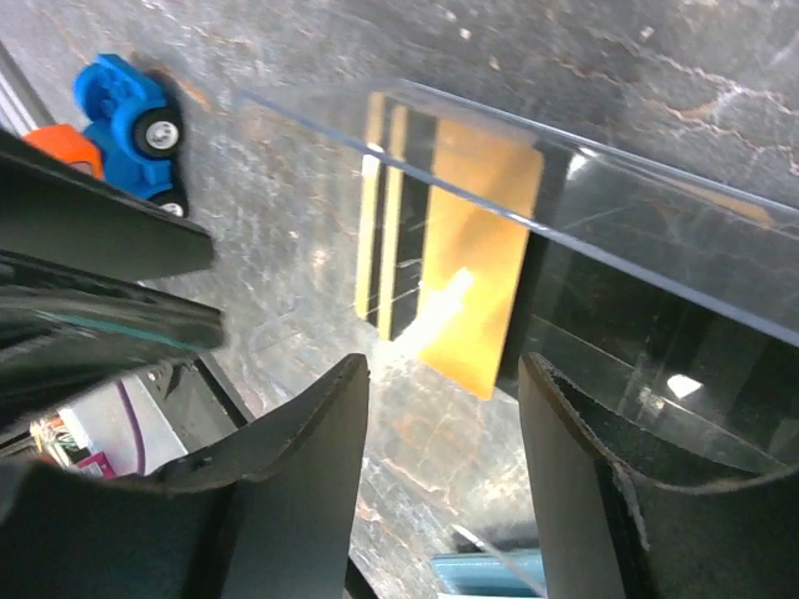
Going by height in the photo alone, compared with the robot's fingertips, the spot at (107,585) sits lower.
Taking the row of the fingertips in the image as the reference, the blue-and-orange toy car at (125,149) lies above it.
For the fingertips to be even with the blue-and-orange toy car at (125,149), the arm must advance 154 mm.
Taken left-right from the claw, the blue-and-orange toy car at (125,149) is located 165 mm to the left.
